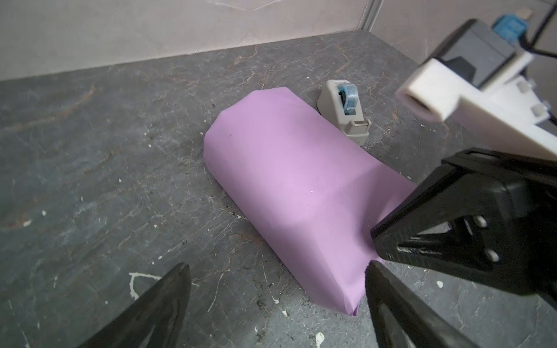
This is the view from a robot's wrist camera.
Depth estimate for pixel (x=404, y=329), please. Use mm.
66
Tell me which of pixel (x=320, y=40) and pixel (x=191, y=124) sits nearer to the lens.
pixel (x=191, y=124)
Camera distance of pixel (x=349, y=35) (mm)?
608
Quick one: pixel (x=293, y=73) nearer the lens than pixel (x=325, y=39)? Return a boolean.
true
dist pixel (x=293, y=73) to pixel (x=320, y=40) (mm)?
200
distance from camera to pixel (x=496, y=61) (mm)?
103
